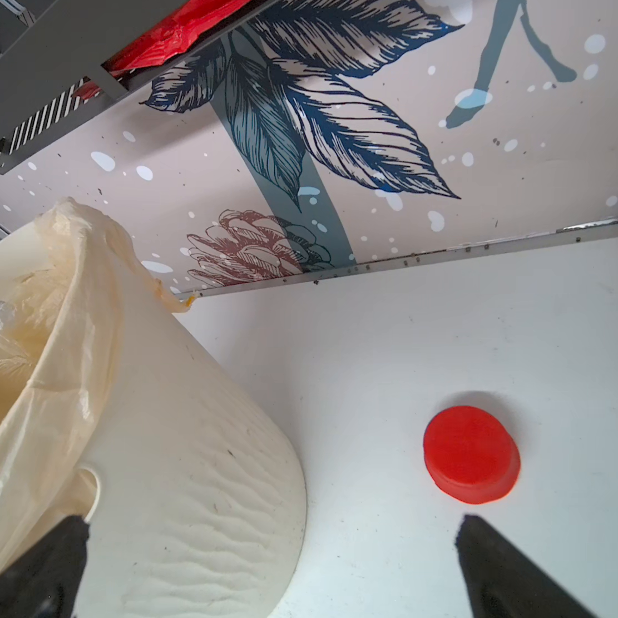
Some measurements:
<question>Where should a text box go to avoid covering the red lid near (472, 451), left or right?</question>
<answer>left</answer>
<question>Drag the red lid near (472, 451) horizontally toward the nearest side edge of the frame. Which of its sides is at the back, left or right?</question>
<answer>left</answer>
